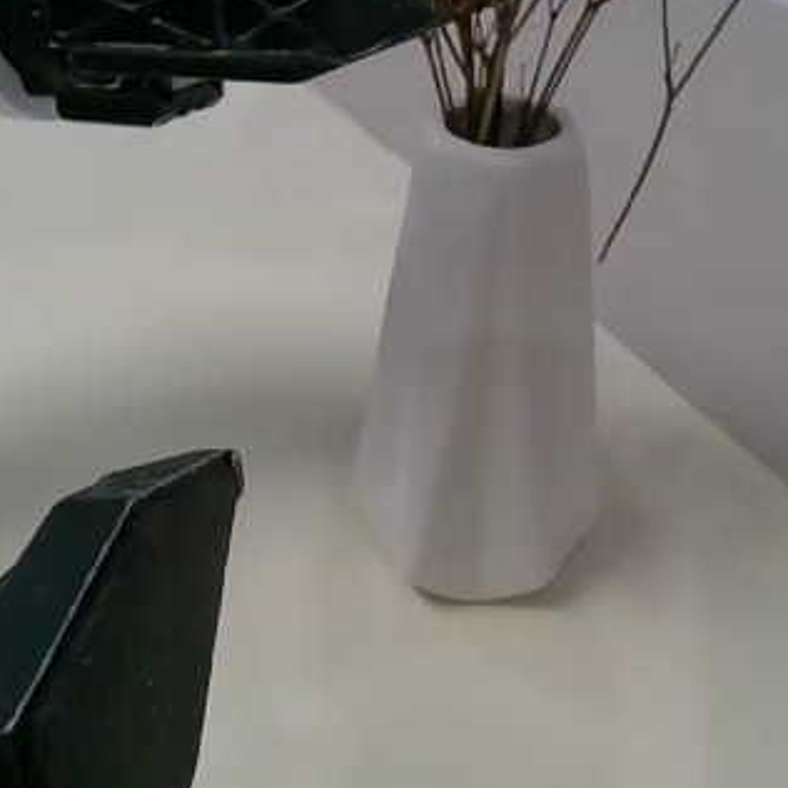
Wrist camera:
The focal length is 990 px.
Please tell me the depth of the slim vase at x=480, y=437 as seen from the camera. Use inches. It's 10.6 in away.
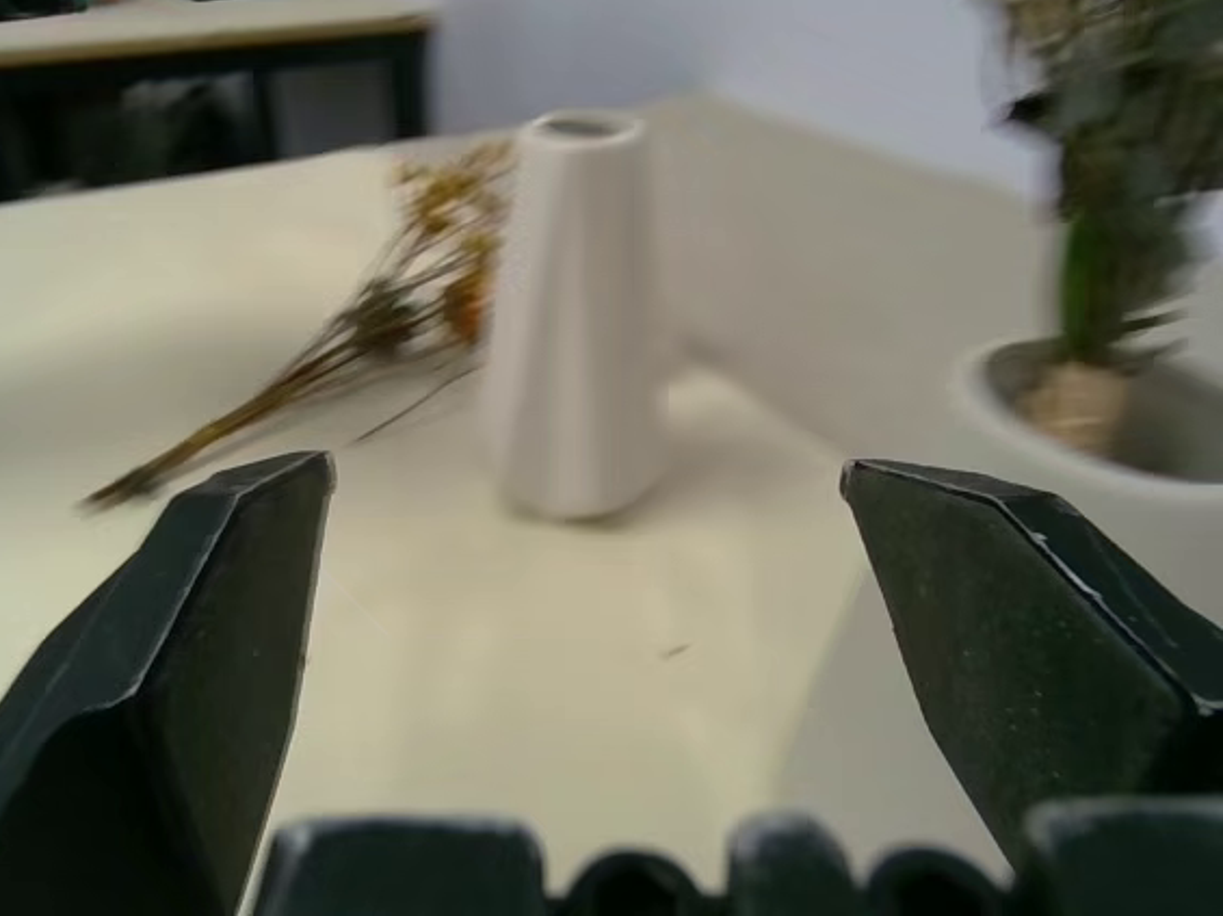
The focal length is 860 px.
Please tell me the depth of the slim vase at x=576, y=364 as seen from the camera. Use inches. It's 11.8 in away.
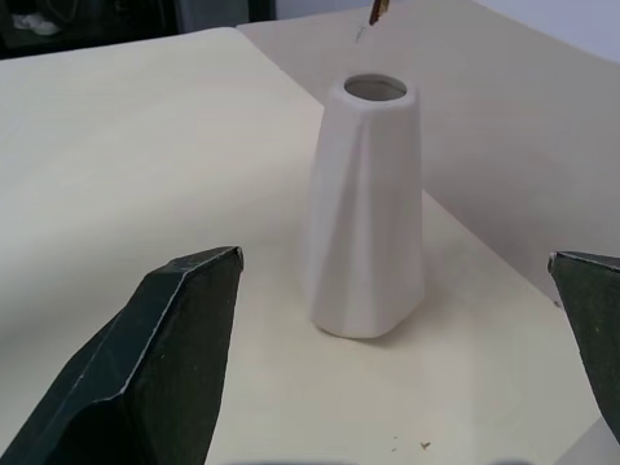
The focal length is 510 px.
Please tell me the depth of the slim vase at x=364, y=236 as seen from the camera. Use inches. It's 10.4 in away.
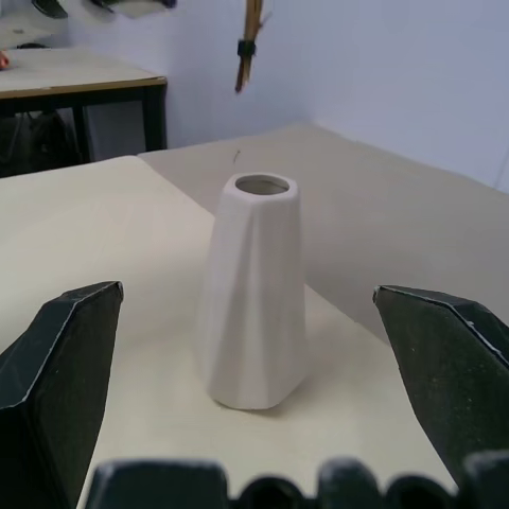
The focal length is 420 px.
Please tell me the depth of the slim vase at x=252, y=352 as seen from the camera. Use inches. It's 10.0 in away.
